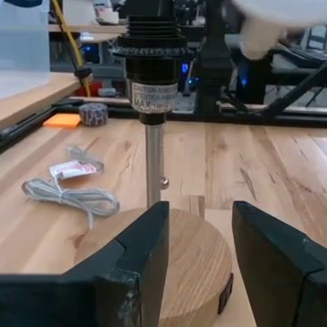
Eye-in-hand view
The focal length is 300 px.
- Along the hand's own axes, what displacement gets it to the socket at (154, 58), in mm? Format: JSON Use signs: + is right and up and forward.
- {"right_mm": -25, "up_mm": 53, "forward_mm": 104}
